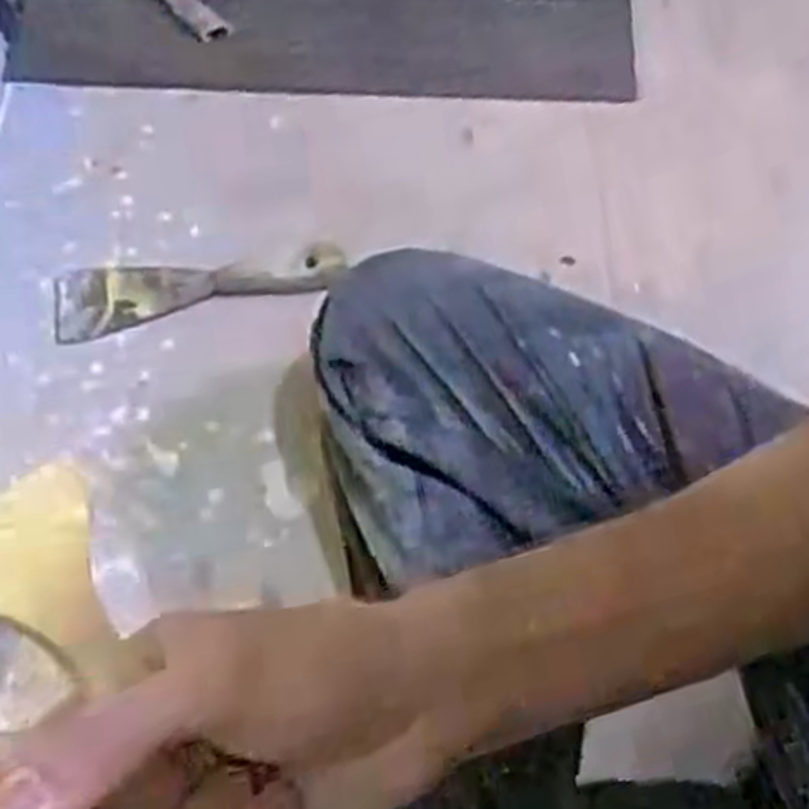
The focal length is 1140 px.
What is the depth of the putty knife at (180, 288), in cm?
77.6
